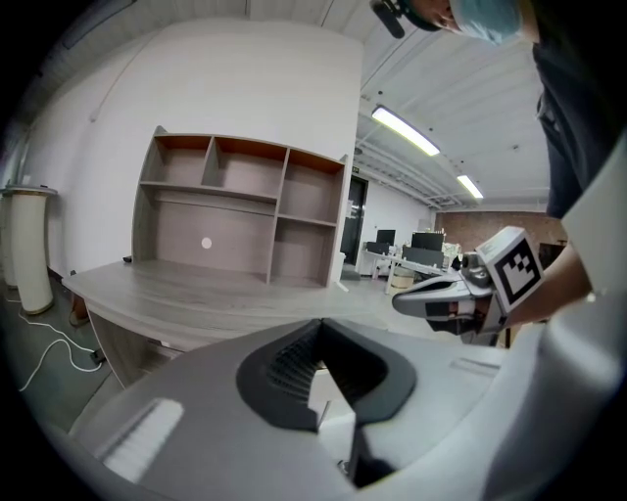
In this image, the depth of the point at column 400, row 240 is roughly 12.9 feet.
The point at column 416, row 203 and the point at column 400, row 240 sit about 4.6 feet from each other.
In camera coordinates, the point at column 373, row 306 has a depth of 7.0 feet.
